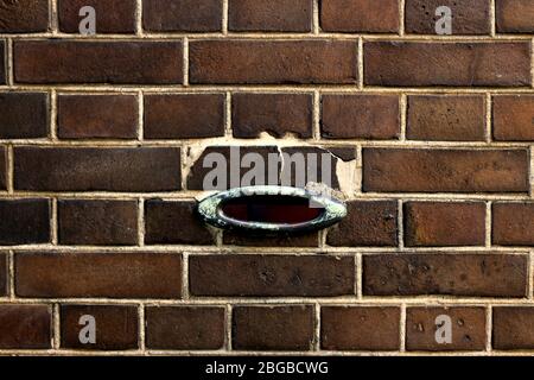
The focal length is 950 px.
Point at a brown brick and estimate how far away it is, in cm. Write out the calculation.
Location: (97, 62)
Endpoints: (14, 61), (182, 63)
Apparent span = √((182 - 14)² + (63 - 61)²) = 168 px
True span ≈ 21.5 cm
Depth = focal length × true span / apparent span = 950 × 21.5 / 168 = 121.6 cm
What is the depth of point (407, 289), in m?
1.231
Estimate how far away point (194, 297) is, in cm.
123.3
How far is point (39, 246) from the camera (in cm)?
122.6
